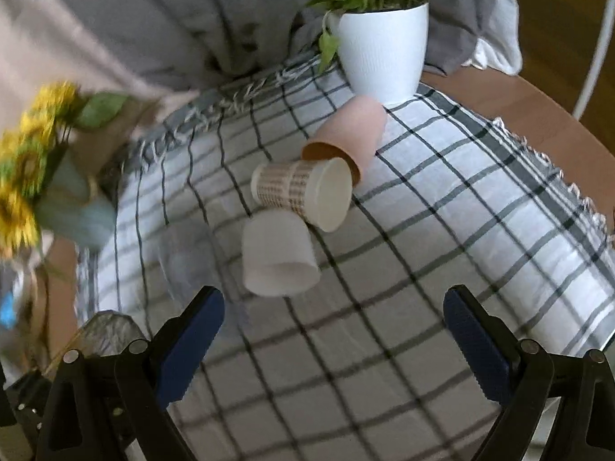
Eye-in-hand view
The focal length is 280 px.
Q1. Viewed upside down, would the pink cup at (350, 135) look higher in the photo than the white paper cup at (278, 253)?
A1. No.

Q2. If you spun the picture half a turn, which of the pink cup at (350, 135) or the white paper cup at (278, 253) would sit lower in the frame?
A2. The pink cup.

